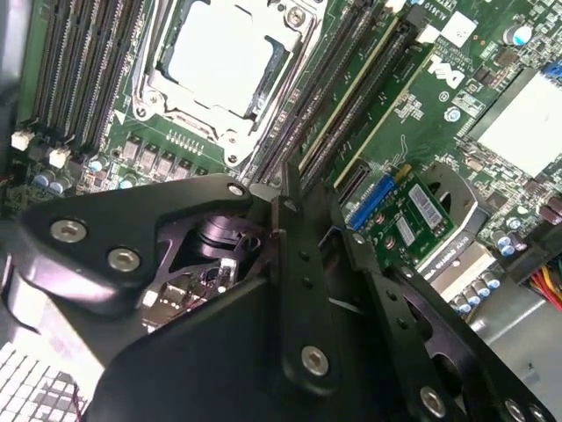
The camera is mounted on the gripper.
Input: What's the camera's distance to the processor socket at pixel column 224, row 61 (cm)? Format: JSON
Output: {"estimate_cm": 17.1}
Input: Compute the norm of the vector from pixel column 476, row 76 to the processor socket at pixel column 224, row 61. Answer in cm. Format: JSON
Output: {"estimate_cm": 12.9}
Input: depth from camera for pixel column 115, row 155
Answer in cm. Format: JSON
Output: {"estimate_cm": 20.6}
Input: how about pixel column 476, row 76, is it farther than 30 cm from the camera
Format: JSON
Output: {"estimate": false}
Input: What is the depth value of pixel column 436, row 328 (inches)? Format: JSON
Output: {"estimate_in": 4.1}
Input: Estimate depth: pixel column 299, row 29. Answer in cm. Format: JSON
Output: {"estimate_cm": 16.5}
